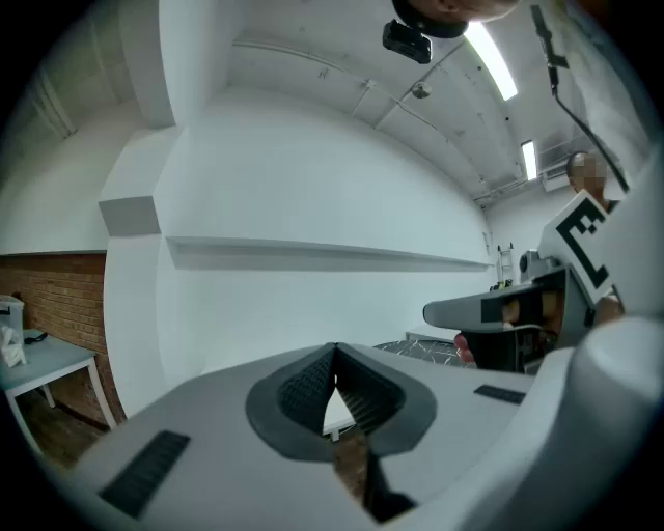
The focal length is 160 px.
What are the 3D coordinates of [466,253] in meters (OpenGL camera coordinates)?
(1.964, 0.161, -1.862)

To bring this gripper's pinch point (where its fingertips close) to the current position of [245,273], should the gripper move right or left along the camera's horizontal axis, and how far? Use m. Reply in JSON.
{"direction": "left", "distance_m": 0.505}

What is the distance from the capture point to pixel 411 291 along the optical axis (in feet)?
4.514

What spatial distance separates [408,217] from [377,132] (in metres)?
1.078

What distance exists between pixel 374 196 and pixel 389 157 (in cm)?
68.6

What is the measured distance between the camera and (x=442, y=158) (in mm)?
1837

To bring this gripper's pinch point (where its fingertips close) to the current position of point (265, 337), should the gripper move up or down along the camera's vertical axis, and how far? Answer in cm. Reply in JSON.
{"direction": "down", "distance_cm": 37.9}

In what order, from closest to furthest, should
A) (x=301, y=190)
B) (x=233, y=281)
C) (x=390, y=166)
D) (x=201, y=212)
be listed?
(x=201, y=212) → (x=233, y=281) → (x=301, y=190) → (x=390, y=166)

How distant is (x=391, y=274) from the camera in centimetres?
129.4

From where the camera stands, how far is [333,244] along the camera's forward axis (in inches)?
37.46

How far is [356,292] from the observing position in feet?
3.699

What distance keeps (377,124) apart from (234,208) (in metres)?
1.799

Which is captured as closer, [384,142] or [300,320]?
[300,320]

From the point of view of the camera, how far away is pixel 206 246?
0.757m

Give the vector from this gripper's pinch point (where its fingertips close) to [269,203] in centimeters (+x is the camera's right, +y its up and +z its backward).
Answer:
(-35.4, 39.4, -69.7)

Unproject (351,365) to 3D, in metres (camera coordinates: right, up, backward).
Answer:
(0.012, -0.063, -0.087)

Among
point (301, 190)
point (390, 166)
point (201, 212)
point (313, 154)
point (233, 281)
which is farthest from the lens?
point (390, 166)

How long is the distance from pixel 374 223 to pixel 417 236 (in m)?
0.532

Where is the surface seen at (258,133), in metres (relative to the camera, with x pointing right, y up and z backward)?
(-0.499, 0.908, -0.832)

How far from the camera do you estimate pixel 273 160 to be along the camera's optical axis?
2.797 ft

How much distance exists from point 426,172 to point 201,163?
238.9 cm

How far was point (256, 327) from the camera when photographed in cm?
82.5

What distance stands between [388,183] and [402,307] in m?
1.137

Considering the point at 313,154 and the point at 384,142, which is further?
the point at 384,142

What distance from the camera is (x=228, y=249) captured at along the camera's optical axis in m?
0.813

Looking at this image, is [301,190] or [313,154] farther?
[313,154]

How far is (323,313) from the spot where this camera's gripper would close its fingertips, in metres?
0.938
